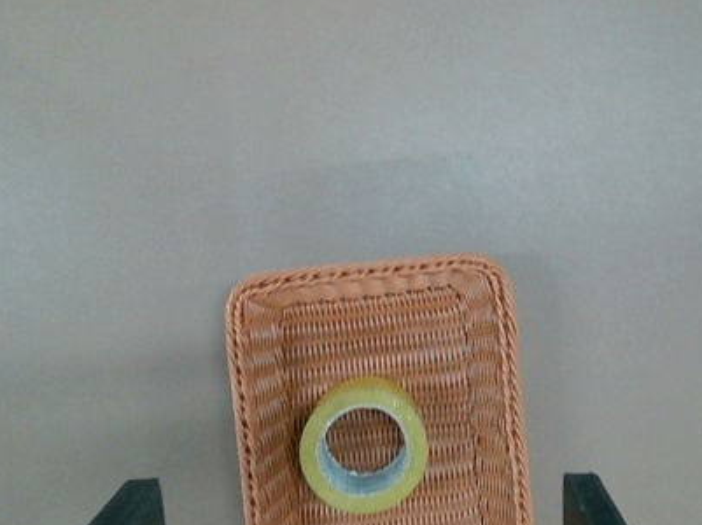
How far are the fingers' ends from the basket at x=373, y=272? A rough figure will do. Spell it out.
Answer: forty-two centimetres
